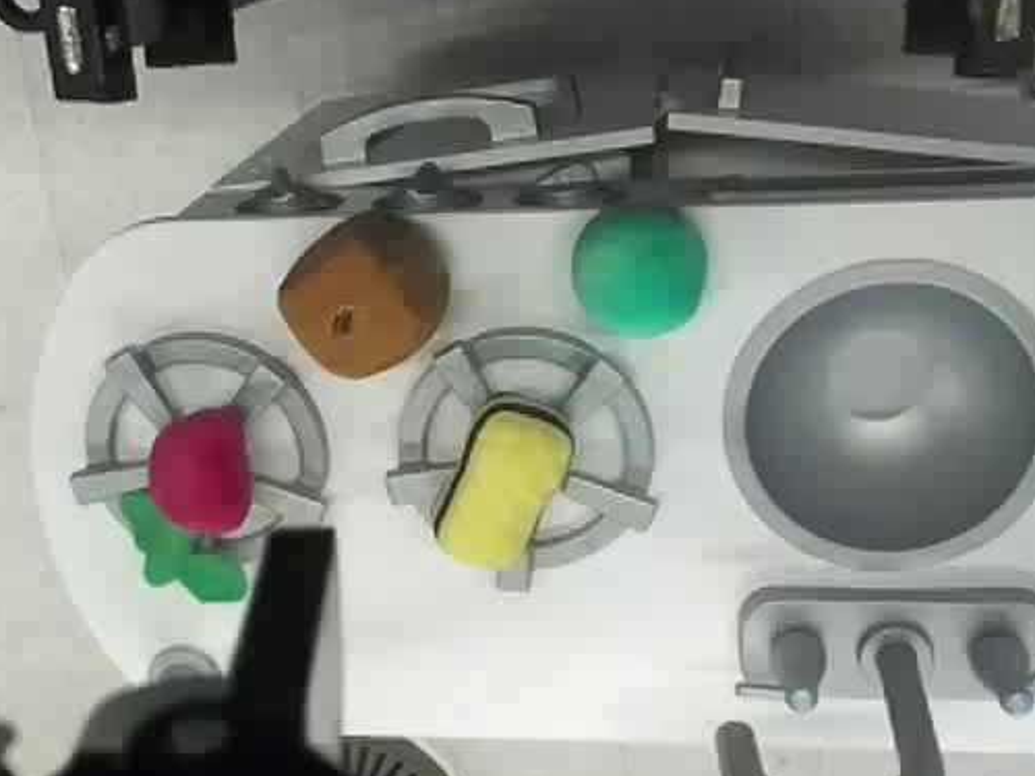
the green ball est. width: 6.2 centimetres
